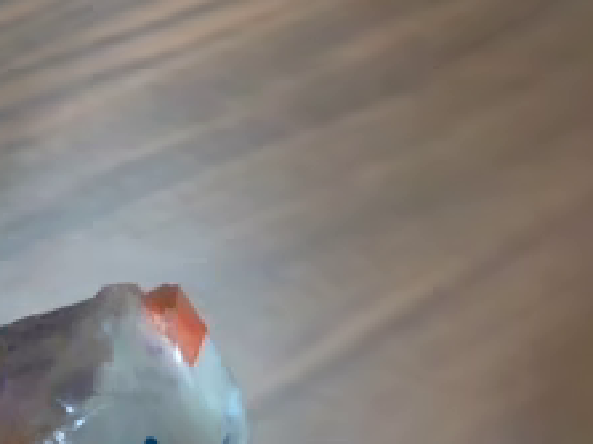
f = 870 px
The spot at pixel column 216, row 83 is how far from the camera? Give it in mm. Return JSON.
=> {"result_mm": 260}
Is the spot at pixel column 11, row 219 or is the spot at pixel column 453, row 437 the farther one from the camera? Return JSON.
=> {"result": "spot at pixel column 453, row 437"}
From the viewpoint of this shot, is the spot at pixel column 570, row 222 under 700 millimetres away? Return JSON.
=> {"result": true}
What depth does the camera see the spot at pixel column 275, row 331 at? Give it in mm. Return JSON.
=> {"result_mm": 310}
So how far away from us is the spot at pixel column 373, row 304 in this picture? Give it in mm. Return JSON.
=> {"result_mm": 323}
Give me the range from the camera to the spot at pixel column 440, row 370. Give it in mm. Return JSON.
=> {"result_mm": 352}
